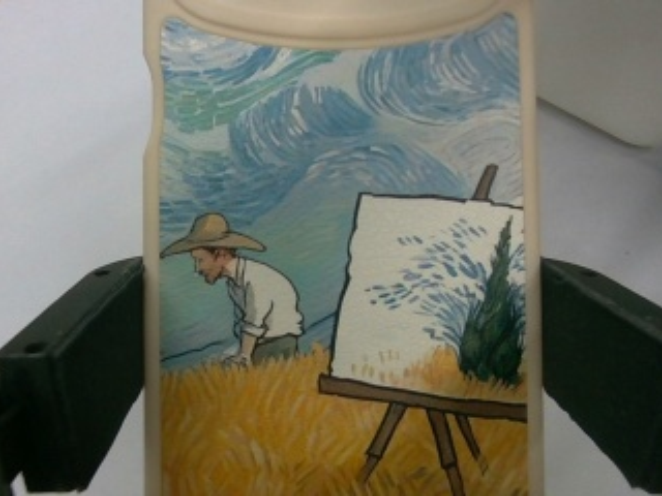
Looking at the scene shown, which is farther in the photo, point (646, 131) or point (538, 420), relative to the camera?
point (646, 131)

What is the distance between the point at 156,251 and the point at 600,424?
0.265 ft

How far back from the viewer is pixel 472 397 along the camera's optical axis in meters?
0.082

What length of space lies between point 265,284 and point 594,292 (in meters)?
0.055

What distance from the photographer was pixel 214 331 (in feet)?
0.260

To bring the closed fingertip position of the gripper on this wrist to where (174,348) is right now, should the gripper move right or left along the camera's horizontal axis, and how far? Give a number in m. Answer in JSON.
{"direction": "left", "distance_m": 0.030}

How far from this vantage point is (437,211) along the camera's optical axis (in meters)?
0.082

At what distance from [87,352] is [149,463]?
1.14 inches

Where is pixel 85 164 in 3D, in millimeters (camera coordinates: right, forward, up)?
(-127, 223, 43)

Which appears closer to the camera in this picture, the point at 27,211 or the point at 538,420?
the point at 538,420

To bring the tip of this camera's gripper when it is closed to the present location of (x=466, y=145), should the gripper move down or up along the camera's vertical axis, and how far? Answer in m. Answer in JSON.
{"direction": "up", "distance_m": 0.026}

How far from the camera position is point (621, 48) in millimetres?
210

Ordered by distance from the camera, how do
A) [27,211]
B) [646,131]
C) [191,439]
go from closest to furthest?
[191,439] < [27,211] < [646,131]

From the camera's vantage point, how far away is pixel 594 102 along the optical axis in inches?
9.20

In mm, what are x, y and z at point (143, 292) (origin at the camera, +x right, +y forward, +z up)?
(-35, 81, -8)

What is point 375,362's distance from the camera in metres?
0.081

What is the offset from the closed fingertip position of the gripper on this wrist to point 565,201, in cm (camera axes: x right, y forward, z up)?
(11.1, 11.0, 3.0)

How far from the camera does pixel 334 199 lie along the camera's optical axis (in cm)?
8.1

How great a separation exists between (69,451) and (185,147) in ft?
0.171

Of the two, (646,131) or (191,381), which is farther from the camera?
(646,131)

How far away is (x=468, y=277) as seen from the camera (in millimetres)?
82

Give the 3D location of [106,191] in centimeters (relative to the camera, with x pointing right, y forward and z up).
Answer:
(-11.1, 21.4, 2.8)

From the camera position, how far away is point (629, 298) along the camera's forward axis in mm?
75

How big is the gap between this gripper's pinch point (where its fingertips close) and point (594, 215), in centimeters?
16.3

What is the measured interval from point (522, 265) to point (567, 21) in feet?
0.623

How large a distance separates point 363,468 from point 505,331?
35 millimetres

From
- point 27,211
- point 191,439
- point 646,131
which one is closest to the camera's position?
point 191,439
